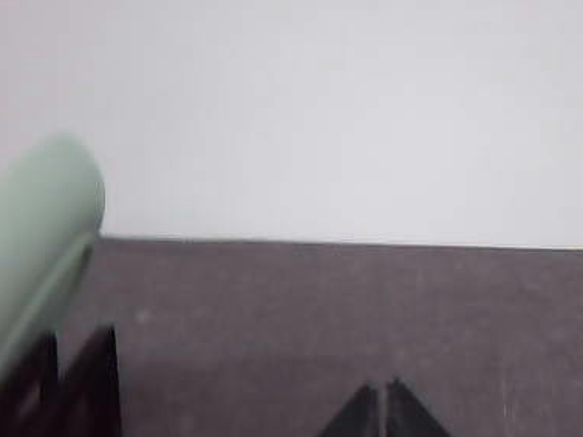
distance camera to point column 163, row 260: 0.692 m
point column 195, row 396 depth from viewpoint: 0.462 m
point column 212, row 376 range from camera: 0.486 m
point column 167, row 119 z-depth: 0.721 m
